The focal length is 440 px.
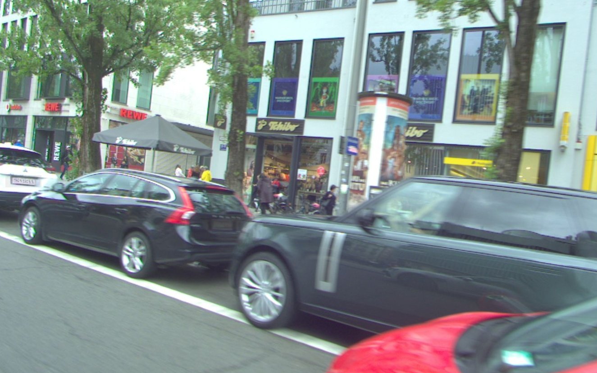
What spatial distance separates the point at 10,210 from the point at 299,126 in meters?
12.3

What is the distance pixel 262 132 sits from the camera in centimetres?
2166

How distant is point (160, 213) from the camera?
6.17 m

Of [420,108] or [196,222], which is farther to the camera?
[420,108]

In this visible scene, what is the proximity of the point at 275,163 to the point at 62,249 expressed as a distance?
2119 cm

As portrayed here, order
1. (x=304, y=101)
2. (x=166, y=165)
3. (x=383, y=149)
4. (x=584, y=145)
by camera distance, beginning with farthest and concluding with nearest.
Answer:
(x=166, y=165) → (x=304, y=101) → (x=584, y=145) → (x=383, y=149)

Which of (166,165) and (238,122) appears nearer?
(238,122)

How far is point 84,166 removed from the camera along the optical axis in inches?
690

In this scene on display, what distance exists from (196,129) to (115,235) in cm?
2913

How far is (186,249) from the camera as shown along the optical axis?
610cm

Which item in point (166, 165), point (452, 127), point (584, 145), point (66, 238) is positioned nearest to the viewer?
point (66, 238)

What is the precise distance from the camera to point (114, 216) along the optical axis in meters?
6.70

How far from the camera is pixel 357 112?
10.6 metres

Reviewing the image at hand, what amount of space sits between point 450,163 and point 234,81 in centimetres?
886

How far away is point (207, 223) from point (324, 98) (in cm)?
1457

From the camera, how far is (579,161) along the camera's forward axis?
1461 centimetres

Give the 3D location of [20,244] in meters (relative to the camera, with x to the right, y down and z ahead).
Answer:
(-4.62, 0.94, 7.81)

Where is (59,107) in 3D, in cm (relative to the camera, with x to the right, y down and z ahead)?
(-1711, -542, 3357)

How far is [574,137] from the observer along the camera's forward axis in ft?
47.5

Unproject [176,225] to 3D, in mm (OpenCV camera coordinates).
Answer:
(-1603, 505, 6054)

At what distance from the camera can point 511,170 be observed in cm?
867

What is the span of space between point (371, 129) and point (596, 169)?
847cm
